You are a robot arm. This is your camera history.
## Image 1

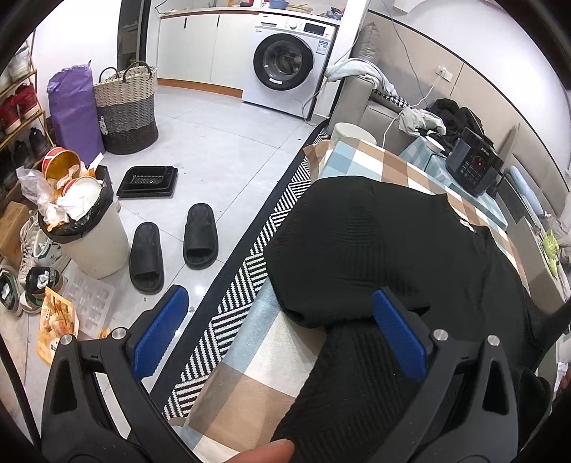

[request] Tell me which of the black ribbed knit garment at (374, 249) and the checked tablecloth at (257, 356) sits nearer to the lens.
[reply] The checked tablecloth.
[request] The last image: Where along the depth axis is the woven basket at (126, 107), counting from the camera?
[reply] 30.3 inches.
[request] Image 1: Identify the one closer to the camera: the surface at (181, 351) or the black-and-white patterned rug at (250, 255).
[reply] The surface at (181, 351).
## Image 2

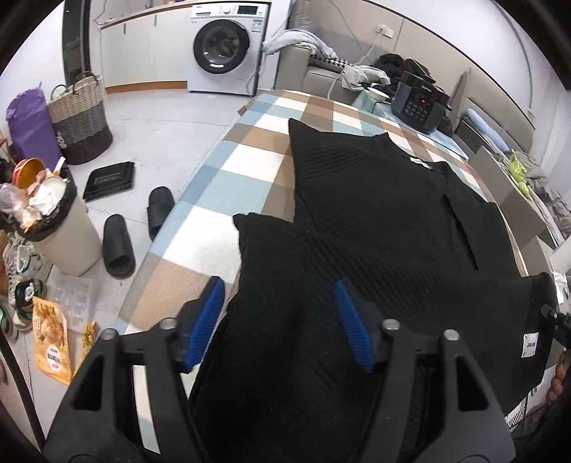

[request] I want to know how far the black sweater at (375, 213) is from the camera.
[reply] 9.3 inches.
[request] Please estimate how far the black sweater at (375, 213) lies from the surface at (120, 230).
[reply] 31.0 inches.
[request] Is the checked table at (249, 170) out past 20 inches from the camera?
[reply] No.
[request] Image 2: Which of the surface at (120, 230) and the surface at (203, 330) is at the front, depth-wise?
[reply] The surface at (203, 330).
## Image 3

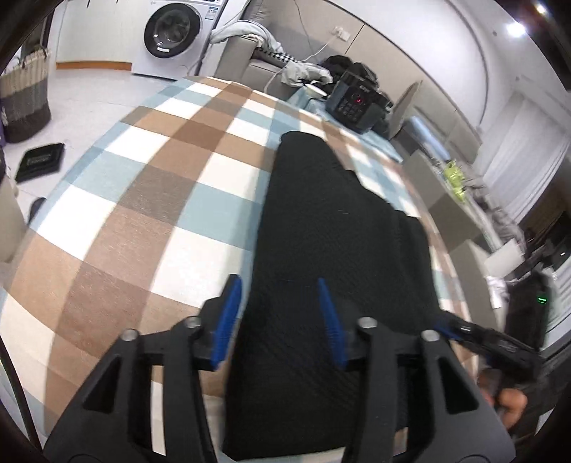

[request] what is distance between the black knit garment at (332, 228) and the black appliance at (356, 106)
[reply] 35.3 inches.
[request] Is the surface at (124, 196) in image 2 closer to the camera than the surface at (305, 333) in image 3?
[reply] No.
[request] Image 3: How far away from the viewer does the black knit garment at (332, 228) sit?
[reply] 8.3 inches.
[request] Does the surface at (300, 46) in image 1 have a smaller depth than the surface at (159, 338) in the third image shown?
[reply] No.
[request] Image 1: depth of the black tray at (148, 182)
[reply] 32.5 inches.
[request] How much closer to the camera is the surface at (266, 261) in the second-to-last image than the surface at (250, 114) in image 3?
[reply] 8.7 inches.
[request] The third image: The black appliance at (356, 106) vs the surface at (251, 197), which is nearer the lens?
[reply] The surface at (251, 197).
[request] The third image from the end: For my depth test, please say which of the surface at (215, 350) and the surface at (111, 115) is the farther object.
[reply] The surface at (111, 115).
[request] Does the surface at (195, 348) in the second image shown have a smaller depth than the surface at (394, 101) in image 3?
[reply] Yes.
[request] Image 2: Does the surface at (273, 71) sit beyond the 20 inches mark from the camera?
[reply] Yes.
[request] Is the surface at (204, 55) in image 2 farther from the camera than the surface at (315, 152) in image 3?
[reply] Yes.
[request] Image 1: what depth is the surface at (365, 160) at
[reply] 16.4 inches.
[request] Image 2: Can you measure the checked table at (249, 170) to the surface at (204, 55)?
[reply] 68.5 inches.
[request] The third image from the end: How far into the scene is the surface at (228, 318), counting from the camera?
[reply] 23.2 inches.
